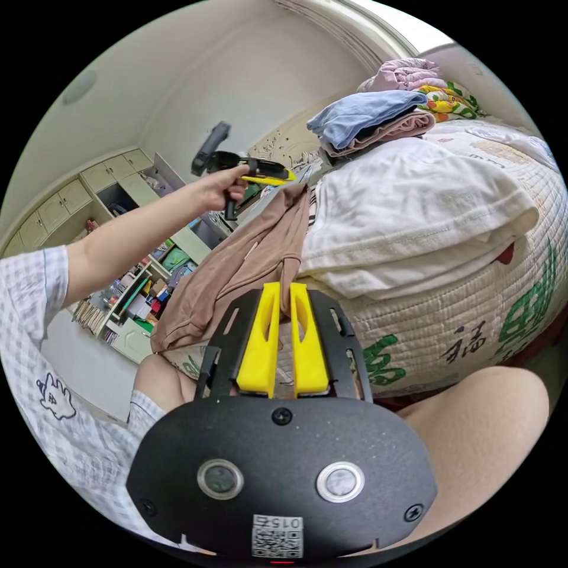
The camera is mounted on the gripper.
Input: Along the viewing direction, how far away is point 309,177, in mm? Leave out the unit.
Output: 837
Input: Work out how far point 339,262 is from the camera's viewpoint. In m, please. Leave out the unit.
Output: 0.190
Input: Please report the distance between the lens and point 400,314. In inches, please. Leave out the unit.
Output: 6.5
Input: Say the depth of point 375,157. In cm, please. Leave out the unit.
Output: 27.8
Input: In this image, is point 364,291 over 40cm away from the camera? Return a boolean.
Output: False
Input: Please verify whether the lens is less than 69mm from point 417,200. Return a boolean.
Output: False
